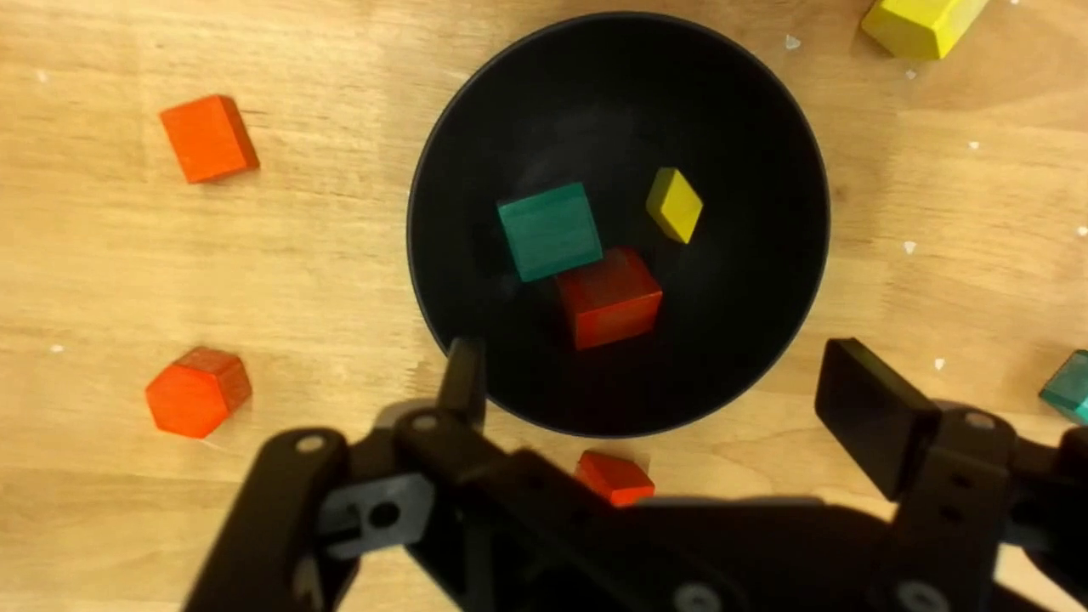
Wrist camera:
> How much distance lies between the red block at pixel (609, 290) and the green block at pixel (549, 226), point to point?
1.6 inches.
> What's the camera depth reading for the red block at pixel (609, 290)?
11.4 inches.
> the green block at pixel (549, 226) broader than 0.9 inches
(Y/N)
Y.
> Would a ruler show the slant-sided yellow block at pixel (674, 205) as wider than 0.4 inches? (Y/N)
Y.
